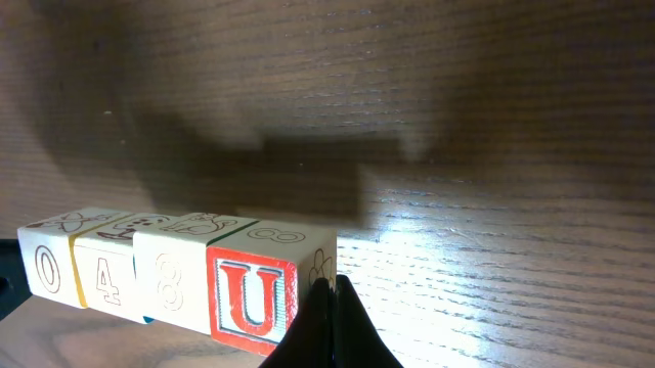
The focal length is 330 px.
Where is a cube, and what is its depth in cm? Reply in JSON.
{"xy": [171, 244], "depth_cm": 10.0}
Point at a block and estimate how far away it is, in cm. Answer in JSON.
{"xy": [267, 262], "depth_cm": 8.9}
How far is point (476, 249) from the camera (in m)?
0.123
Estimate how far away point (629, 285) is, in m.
0.108
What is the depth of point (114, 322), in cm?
21.1
